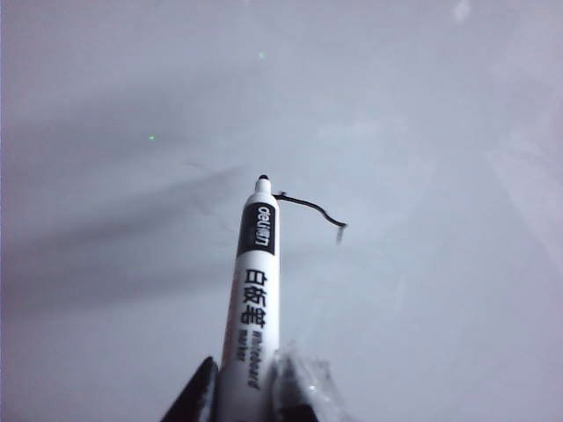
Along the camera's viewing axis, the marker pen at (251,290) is 101 millimeters out.
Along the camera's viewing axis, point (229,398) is 81 millimeters out.
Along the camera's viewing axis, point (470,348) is 233 millimeters out.
